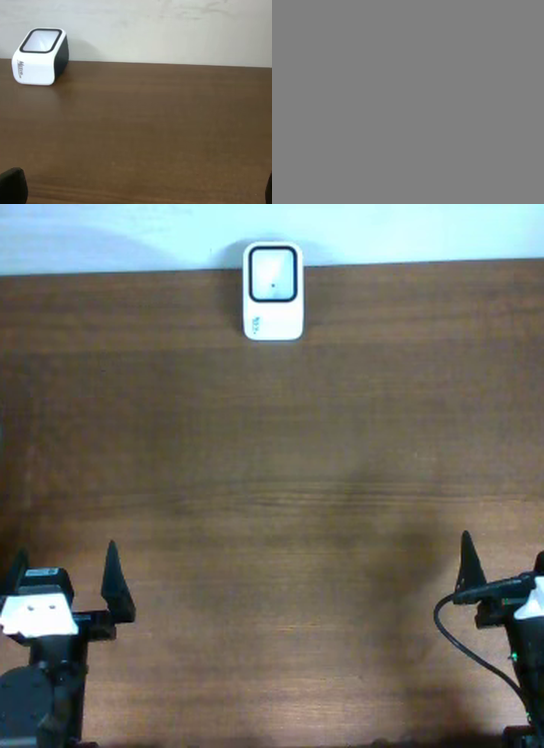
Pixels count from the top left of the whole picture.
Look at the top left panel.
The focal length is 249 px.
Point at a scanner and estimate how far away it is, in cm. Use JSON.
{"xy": [41, 55], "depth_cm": 50.3}
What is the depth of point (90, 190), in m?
0.294
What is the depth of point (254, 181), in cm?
30.9
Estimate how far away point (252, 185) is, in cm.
30.3
